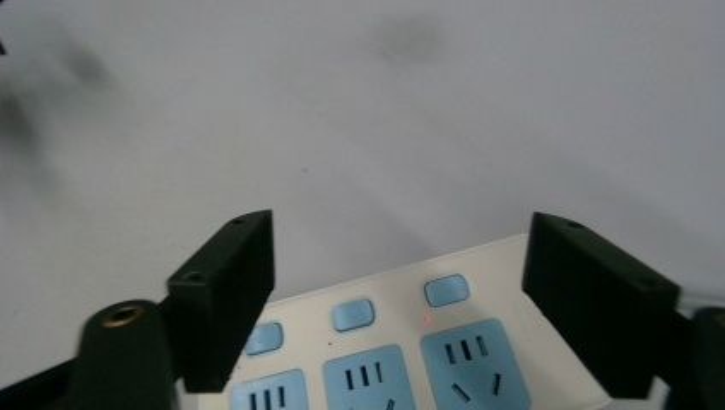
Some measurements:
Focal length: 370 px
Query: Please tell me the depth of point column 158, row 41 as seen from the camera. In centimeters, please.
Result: 33.1
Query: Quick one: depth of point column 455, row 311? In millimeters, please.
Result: 154
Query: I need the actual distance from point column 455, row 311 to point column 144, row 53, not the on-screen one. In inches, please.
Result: 13.4
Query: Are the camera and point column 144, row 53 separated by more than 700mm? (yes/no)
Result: no
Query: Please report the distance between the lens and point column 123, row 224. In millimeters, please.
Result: 247
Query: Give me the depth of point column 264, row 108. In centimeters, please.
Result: 26.7
